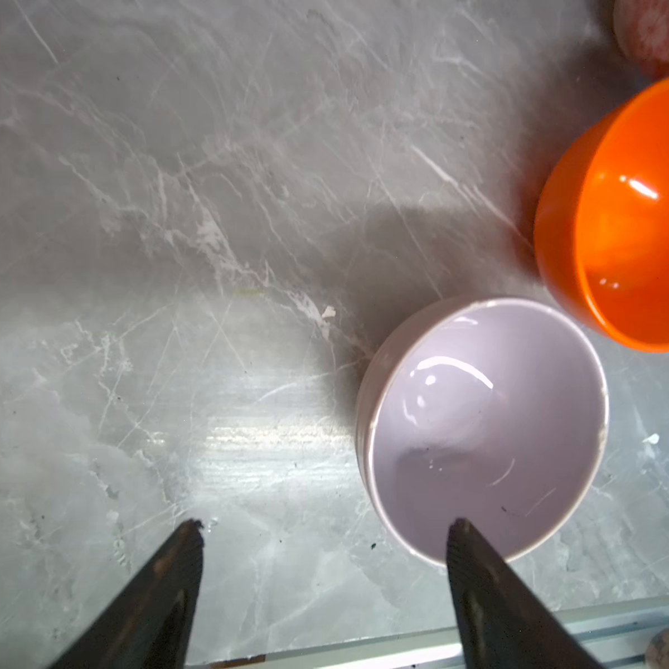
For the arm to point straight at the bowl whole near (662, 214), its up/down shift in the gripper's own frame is 49 millimetres up.
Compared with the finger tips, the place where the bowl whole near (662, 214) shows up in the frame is higher.
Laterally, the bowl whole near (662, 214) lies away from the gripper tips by 178 millimetres right.
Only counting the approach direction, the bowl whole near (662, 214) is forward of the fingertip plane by 141 millimetres.
